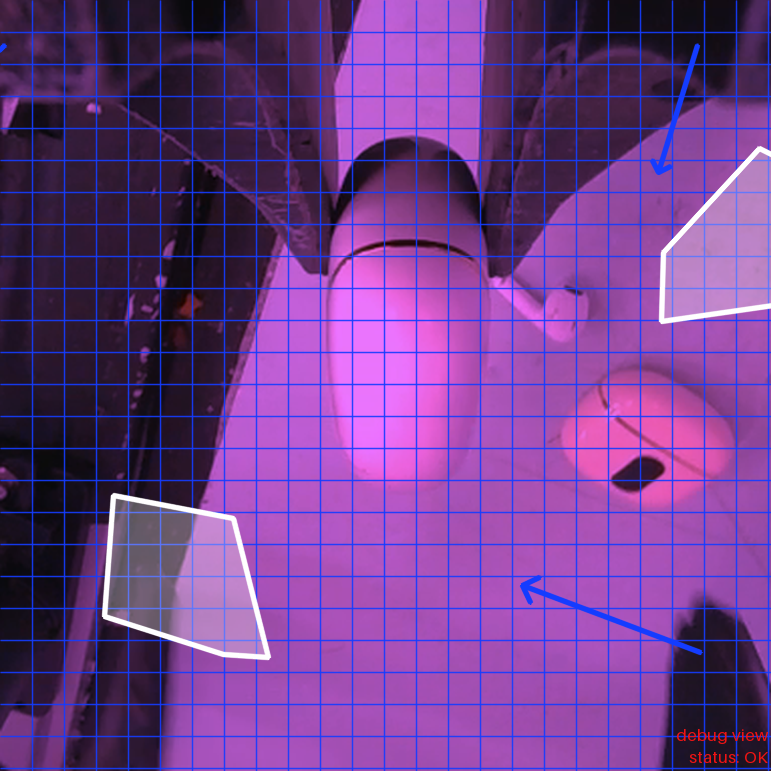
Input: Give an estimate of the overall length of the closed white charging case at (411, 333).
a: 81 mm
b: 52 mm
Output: b: 52 mm
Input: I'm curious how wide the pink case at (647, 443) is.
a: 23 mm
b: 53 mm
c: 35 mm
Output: b: 53 mm
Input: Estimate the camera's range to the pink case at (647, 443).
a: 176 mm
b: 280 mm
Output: b: 280 mm
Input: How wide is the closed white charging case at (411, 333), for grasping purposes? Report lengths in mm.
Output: 22 mm.
